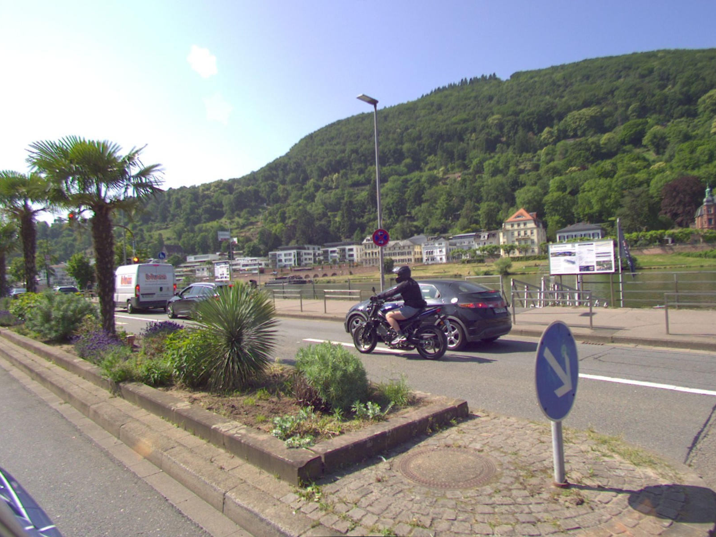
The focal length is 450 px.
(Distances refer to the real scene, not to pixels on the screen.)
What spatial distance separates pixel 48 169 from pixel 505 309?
29.7ft

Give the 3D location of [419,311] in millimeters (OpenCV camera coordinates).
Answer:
(1097, 749, 7953)

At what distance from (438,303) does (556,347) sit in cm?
325

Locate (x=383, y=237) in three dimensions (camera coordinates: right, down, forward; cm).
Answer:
(87, -103, 1507)

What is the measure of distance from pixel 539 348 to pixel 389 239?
6956mm

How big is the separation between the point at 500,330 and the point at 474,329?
1.67 metres

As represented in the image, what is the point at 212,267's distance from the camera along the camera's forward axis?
30711 mm

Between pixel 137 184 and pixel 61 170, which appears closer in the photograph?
pixel 61 170

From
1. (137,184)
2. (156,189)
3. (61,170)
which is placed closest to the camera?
(61,170)

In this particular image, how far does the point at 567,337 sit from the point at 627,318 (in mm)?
2860

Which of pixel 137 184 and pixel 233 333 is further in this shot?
pixel 233 333

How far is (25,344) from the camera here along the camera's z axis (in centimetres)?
934

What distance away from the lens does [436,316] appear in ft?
26.0

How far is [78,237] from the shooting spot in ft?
27.2

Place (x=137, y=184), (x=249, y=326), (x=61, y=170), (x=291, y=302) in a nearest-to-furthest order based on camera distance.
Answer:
(x=61, y=170), (x=137, y=184), (x=249, y=326), (x=291, y=302)

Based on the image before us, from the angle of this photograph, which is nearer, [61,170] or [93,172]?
[61,170]

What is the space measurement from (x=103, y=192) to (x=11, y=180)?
6086mm

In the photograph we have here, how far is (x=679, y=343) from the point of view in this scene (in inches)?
341

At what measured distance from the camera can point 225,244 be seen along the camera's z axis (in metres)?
29.0

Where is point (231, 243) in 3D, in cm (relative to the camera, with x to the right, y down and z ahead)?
(-822, -159, 2911)

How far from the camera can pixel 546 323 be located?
11768 mm

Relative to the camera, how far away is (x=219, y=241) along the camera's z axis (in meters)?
28.8

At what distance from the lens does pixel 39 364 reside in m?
7.68
